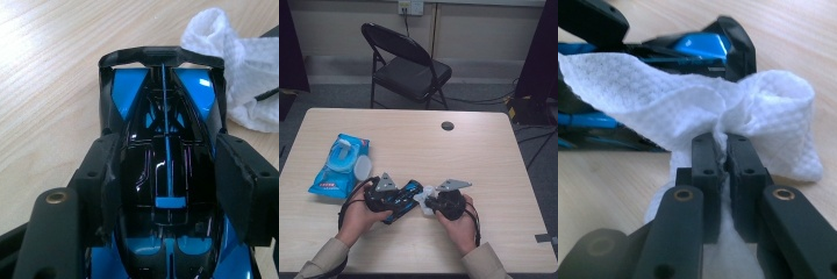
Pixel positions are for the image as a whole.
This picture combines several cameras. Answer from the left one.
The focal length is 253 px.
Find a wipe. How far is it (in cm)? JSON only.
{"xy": [252, 74], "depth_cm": 13.1}
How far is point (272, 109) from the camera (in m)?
0.14
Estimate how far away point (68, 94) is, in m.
0.17
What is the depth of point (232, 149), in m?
0.08
